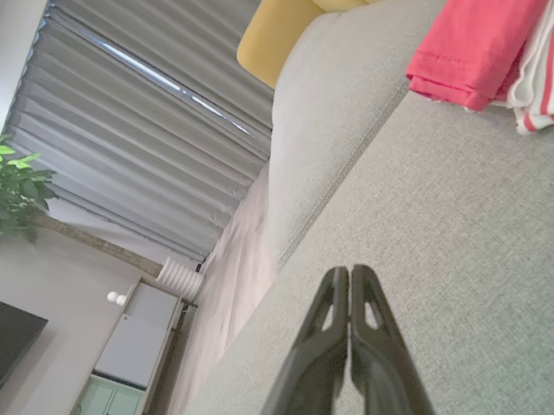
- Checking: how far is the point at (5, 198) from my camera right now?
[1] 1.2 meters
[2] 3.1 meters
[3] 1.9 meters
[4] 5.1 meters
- 2
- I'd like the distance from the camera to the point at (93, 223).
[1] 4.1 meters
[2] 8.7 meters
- 1
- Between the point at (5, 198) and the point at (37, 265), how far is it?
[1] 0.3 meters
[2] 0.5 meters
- 2
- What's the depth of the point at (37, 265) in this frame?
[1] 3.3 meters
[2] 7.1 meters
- 1
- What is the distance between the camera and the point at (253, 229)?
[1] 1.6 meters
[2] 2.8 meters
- 2
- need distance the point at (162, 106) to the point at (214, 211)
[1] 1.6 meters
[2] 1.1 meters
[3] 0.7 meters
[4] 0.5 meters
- 2
